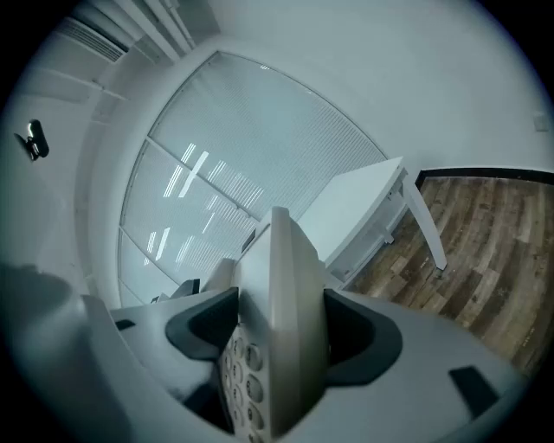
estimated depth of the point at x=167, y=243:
1028 millimeters
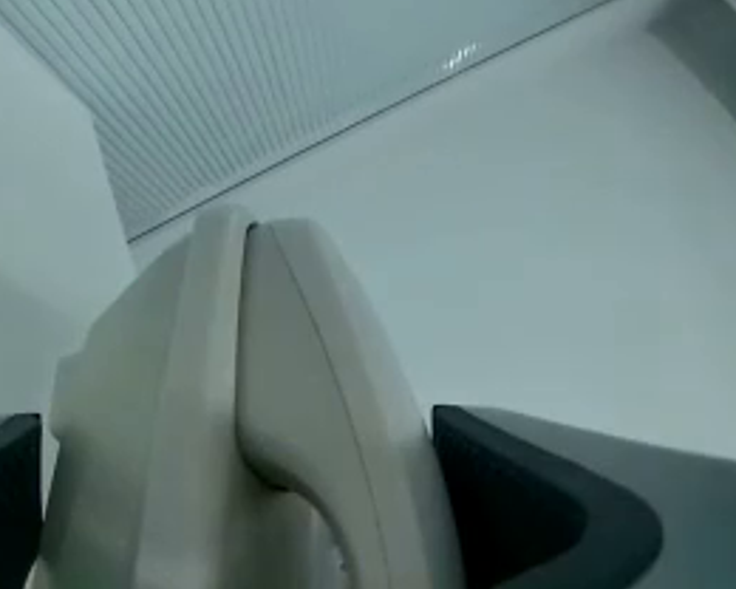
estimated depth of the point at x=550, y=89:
1160 millimeters
